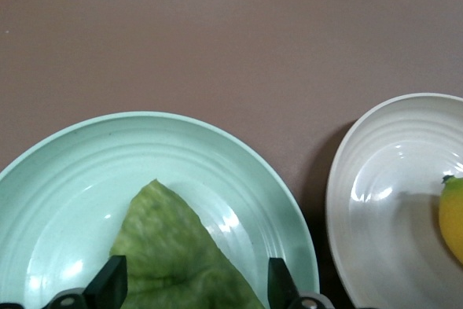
To set a cup at the far right of the pair in the image, next to which object should it go, the lemon or the green lettuce?
Answer: the lemon
Suppose the image were accidentally flipped left-to-right. On which side of centre would the lemon then be, left or right?
Answer: left
Trimming the image from the top edge downward, which of the lemon or the green lettuce stays visible longer?
Answer: the green lettuce
After rotating the image 180 degrees, would the green lettuce be shown lower than the lemon?
Answer: no
